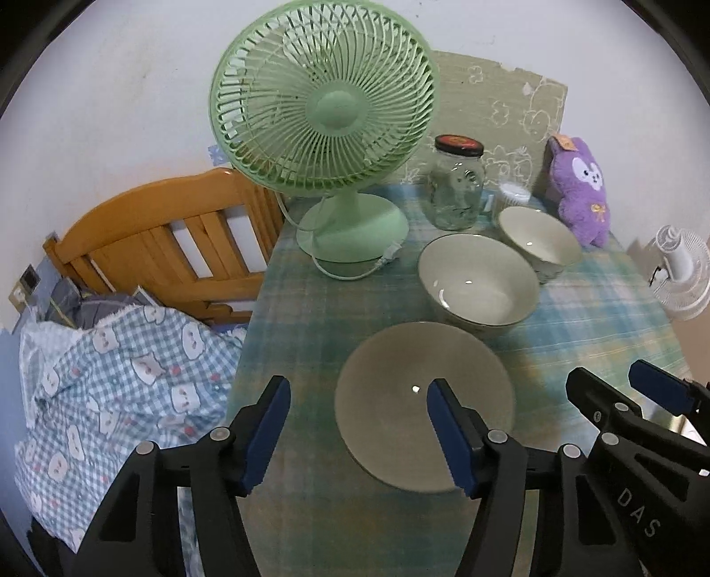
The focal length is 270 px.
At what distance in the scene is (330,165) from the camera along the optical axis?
22.5 centimetres

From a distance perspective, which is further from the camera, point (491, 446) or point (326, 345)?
point (326, 345)

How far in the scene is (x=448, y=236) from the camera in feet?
0.905

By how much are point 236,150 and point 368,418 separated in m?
0.255

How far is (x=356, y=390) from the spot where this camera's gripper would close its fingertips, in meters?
0.057

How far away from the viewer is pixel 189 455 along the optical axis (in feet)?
0.211

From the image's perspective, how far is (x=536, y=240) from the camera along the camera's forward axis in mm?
321

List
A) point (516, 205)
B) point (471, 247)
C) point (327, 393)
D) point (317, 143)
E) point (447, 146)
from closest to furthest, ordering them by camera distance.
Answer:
point (317, 143) < point (327, 393) < point (471, 247) < point (447, 146) < point (516, 205)

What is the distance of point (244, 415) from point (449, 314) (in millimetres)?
179

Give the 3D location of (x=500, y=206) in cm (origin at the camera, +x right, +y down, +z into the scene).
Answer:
(22.7, -16.4, 36.9)

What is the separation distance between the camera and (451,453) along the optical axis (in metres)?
0.081

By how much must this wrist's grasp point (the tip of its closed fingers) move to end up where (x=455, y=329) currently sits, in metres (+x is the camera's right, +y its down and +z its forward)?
(0.075, -0.020, 0.070)

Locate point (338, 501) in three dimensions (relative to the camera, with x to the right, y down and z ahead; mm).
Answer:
(-16, 158, 184)

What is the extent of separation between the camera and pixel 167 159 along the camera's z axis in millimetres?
390

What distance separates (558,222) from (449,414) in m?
0.367

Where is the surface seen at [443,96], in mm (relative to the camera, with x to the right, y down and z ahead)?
(143, -356, 334)

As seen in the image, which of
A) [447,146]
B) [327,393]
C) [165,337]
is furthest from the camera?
[165,337]

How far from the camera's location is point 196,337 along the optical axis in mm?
585

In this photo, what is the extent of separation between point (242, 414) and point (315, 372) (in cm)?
18.3

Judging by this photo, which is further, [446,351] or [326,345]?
[326,345]

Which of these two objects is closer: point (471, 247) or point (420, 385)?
point (420, 385)

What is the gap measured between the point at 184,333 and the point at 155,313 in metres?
0.113

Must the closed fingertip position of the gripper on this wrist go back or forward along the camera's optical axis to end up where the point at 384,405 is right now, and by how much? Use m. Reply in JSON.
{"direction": "forward", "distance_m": 0.066}

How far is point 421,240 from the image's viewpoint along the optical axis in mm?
385

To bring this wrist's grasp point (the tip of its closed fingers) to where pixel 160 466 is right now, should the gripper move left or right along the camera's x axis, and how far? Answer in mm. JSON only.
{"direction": "left", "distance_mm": 59}

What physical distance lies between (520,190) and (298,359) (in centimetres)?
40.7

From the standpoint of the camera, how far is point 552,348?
0.837ft
